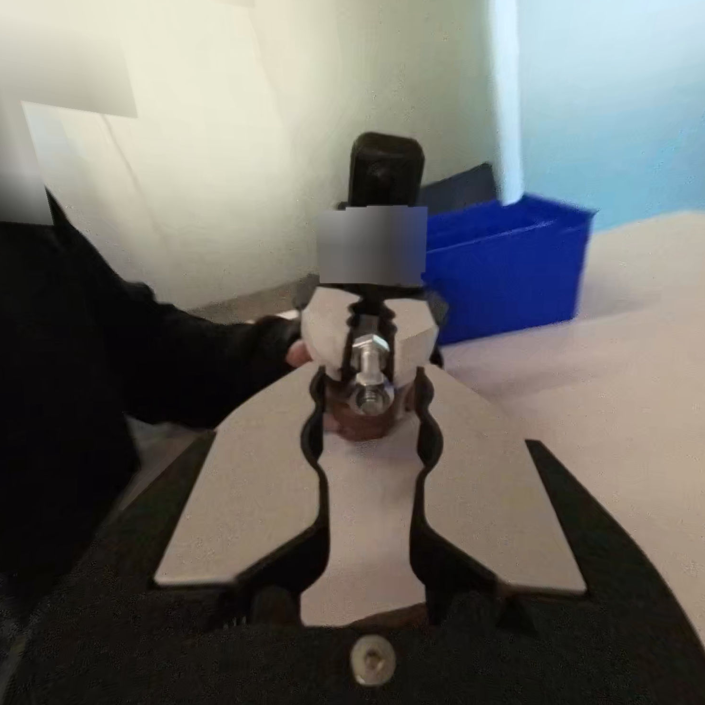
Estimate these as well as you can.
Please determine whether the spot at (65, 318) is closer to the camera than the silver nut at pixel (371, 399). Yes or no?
No.
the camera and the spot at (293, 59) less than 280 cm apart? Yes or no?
Yes.
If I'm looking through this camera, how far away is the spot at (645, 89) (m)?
About 0.680 m.
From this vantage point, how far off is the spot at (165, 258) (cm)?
About 137.3 cm.
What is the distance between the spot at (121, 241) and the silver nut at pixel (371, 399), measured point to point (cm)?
About 146.5 cm.
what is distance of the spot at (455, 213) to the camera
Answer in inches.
About 20.9 in.
